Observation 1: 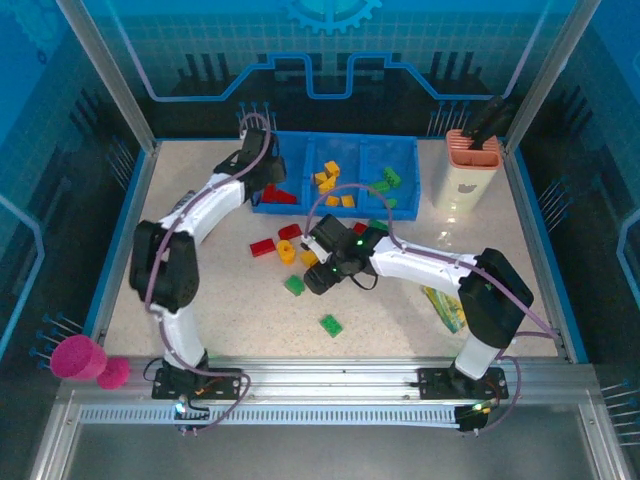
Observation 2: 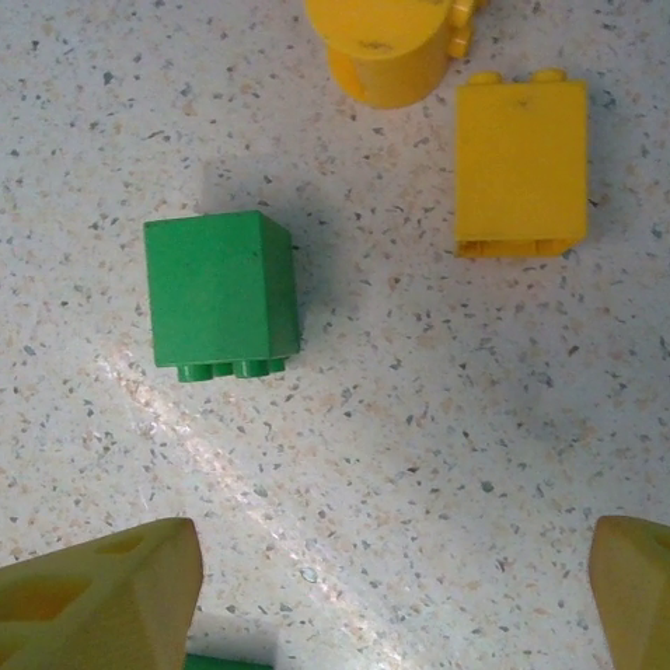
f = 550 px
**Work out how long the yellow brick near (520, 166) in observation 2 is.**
Approx. 1.8 inches

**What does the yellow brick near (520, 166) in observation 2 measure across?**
Approx. 1.2 inches

